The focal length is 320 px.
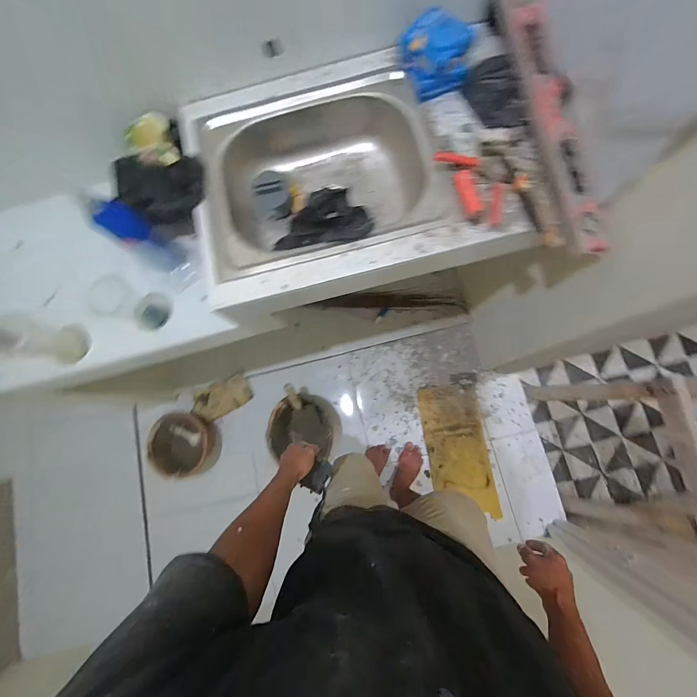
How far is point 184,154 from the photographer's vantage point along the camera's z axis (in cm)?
69.8

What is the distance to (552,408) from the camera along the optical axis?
140.7 centimetres

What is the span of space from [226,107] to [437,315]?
1046mm

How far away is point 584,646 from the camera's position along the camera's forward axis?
0.448 m

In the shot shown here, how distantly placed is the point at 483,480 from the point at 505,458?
0.130m

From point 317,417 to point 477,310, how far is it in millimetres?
806

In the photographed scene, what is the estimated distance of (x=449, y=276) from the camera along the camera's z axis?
4.489ft

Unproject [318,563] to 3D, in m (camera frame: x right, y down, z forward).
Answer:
(-0.037, 0.267, 0.396)

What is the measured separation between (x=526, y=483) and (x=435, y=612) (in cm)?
124.8

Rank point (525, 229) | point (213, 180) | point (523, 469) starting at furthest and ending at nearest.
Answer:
point (523, 469) → point (213, 180) → point (525, 229)

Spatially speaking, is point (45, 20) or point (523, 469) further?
point (523, 469)

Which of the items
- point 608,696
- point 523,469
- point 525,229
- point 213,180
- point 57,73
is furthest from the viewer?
point 523,469

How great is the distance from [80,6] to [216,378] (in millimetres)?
1144

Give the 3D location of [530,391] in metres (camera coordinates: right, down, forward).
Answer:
(0.799, 0.188, 1.405)

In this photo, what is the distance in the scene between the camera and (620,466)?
1.349 meters

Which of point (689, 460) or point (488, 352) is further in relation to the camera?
point (488, 352)

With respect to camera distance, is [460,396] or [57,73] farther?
[460,396]

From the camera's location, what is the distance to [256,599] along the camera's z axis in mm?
386

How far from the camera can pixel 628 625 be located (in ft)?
2.637

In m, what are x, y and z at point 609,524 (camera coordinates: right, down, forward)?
(1.019, 0.687, 1.251)

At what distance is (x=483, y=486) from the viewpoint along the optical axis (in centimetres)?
129.7

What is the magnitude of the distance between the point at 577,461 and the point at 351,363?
3.463 ft

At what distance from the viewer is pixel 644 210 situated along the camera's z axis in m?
0.714
